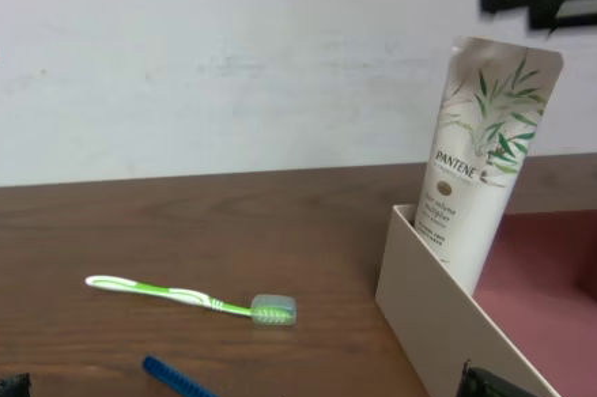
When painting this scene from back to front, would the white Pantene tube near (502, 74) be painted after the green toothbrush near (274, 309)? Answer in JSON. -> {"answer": "yes"}
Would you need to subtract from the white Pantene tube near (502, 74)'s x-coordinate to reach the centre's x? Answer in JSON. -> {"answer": "yes"}
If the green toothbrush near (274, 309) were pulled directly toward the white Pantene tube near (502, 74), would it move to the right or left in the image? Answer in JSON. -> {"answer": "right"}
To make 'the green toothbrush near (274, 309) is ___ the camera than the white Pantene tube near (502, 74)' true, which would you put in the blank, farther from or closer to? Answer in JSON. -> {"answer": "farther from"}
